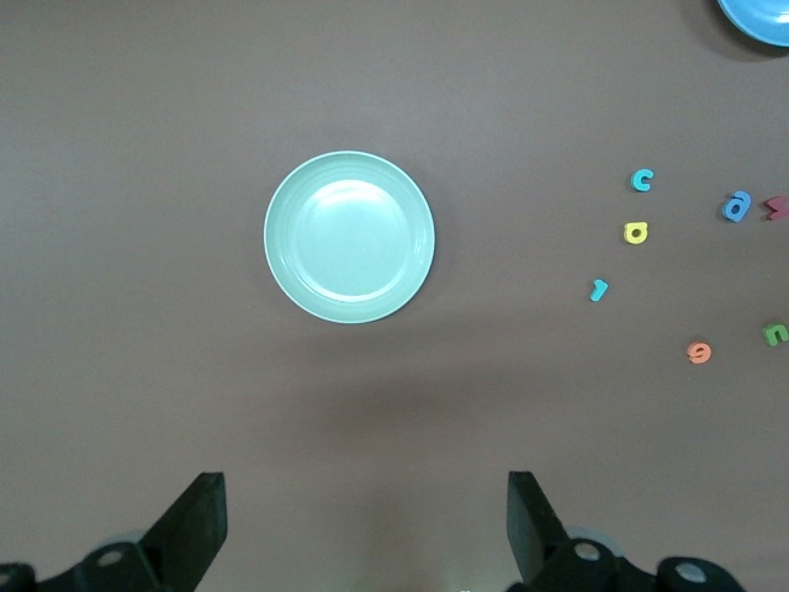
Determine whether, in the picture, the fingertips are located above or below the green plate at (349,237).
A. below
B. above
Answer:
A
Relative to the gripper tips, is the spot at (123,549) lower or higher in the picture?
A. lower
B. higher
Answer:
A
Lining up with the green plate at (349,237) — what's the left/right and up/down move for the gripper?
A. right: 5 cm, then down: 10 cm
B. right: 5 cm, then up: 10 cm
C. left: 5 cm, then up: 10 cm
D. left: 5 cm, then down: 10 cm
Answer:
C
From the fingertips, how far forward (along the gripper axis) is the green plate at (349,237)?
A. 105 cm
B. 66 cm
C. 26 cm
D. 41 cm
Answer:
D
